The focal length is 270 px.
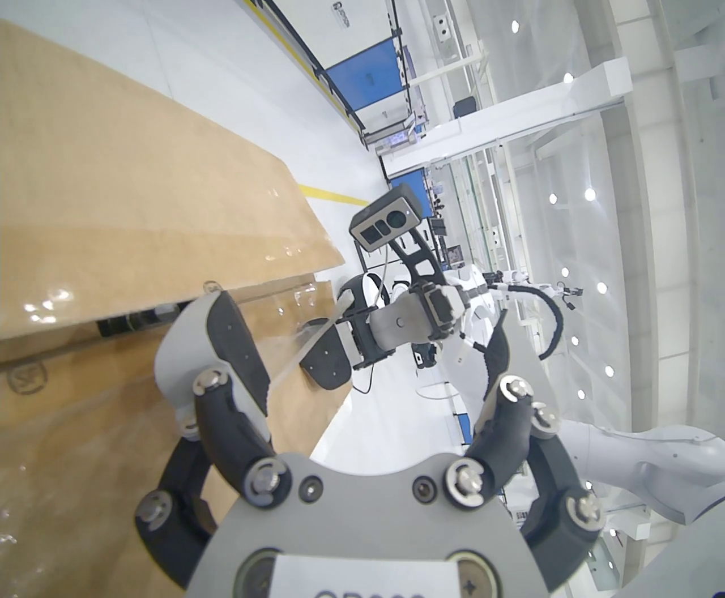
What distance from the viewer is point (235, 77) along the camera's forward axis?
5.300 ft

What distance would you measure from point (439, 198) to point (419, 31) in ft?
10.495

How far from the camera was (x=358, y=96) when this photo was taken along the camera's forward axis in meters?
3.922

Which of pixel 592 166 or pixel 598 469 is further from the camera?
pixel 592 166

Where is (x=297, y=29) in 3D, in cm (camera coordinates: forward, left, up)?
(249.6, 72.9, 264.5)

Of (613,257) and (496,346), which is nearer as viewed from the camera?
(496,346)

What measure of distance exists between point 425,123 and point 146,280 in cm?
656.7

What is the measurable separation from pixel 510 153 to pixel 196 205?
7.128m

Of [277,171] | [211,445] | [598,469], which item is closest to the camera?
[211,445]

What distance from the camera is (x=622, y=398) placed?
206.48 inches

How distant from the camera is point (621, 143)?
12.858ft

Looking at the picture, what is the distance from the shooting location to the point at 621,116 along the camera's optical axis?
12.398 feet

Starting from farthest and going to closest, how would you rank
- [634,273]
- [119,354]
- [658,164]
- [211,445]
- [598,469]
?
1. [634,273]
2. [658,164]
3. [598,469]
4. [119,354]
5. [211,445]

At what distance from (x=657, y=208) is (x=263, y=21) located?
546.7 cm

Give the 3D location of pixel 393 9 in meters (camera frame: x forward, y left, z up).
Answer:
(2.551, -0.221, 2.931)

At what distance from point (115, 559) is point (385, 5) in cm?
383.5

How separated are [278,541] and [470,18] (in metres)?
7.184

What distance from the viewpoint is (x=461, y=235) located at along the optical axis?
6760mm

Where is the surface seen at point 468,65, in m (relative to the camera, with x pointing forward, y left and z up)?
(4.970, -1.862, 4.495)

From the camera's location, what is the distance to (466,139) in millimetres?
4902

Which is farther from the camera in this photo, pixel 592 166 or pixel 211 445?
pixel 592 166

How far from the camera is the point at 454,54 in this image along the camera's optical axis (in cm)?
483.3

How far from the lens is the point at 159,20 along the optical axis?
1.099 meters
